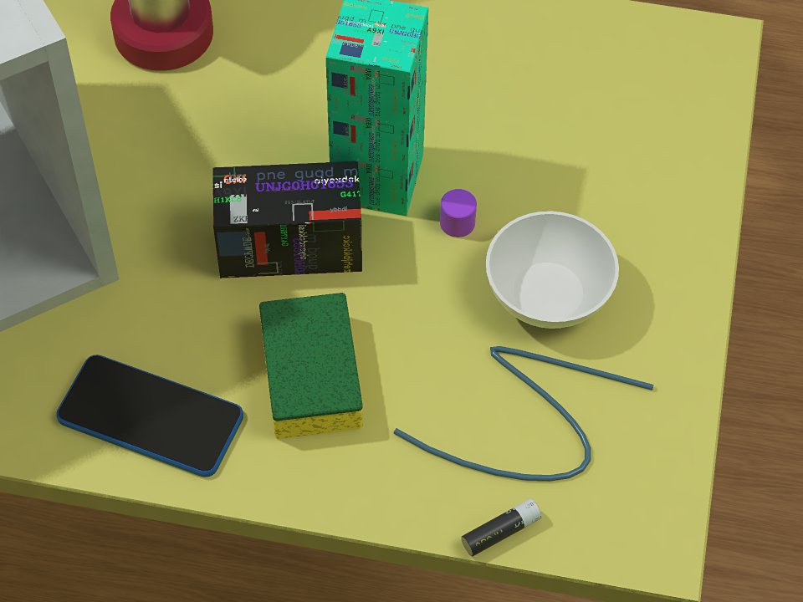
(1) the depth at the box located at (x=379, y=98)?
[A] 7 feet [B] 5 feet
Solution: B
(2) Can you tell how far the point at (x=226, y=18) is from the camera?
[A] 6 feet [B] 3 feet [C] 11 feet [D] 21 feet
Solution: A
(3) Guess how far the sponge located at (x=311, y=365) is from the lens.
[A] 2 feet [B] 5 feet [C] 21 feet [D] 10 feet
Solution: B
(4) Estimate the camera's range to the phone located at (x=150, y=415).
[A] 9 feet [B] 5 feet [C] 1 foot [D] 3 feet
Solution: B
